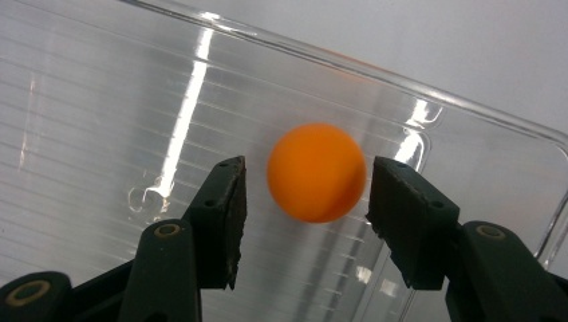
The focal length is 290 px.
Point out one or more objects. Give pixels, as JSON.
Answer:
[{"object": "orange ball", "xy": [316, 172]}]

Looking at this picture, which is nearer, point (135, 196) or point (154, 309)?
point (154, 309)

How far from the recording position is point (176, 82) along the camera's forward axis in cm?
14.5

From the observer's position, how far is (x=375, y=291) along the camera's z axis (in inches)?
6.21

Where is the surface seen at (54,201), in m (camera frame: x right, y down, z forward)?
(-0.128, 0.023, 0.160)

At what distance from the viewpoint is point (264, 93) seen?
0.14m

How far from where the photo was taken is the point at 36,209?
162 mm

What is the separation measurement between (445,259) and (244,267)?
0.11m

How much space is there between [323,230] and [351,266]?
0.083 ft

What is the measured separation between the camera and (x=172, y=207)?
0.16 m

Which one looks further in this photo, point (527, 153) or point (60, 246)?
point (60, 246)

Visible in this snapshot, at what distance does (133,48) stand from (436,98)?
0.495 ft

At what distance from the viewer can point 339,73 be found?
141 mm

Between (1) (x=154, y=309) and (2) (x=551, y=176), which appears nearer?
(1) (x=154, y=309)

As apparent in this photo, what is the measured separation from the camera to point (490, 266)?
55 millimetres

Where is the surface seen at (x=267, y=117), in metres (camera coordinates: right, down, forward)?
(-0.008, -0.022, 0.145)

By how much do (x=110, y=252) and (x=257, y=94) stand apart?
0.400 feet

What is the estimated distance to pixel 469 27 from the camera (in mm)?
134
